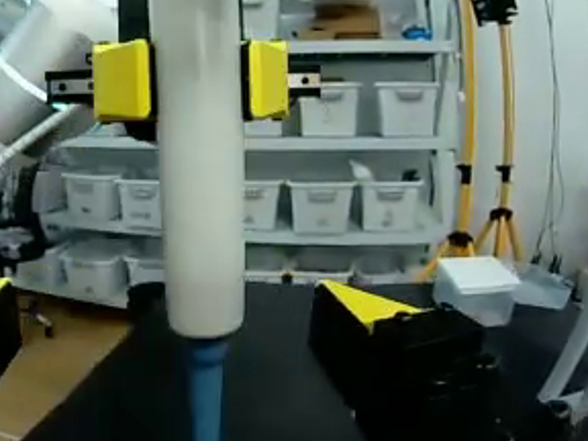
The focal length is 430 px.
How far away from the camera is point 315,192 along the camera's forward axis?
6.030 ft

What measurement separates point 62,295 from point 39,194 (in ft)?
1.835

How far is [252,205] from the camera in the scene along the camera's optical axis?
75.39 inches

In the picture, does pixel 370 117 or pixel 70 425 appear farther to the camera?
pixel 370 117

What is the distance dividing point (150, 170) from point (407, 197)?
135.2 centimetres

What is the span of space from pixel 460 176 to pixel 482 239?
484mm

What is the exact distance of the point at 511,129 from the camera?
6.143 feet

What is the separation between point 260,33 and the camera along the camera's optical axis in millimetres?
1768

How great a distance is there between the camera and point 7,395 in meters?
1.298

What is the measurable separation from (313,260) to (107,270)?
1030 millimetres

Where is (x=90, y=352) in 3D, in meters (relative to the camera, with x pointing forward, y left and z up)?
(1.743, 0.866, -0.635)

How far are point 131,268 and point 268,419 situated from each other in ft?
5.984

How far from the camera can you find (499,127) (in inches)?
88.08

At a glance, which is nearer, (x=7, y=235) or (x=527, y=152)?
(x=7, y=235)

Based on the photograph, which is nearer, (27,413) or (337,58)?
(27,413)

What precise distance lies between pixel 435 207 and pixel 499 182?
459mm

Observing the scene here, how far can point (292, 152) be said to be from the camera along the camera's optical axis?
2.237 metres

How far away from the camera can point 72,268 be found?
6.467 feet

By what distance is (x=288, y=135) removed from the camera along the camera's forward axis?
1.903m

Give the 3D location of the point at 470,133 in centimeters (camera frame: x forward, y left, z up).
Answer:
(170.6, -76.8, 32.0)

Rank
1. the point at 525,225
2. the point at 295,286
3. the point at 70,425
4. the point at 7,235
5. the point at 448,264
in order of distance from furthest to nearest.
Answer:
the point at 525,225 > the point at 7,235 > the point at 295,286 > the point at 448,264 > the point at 70,425

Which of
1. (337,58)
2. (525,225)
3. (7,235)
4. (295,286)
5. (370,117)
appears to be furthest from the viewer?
(525,225)

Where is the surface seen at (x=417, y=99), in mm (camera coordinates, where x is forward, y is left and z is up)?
(1778, -557, 491)
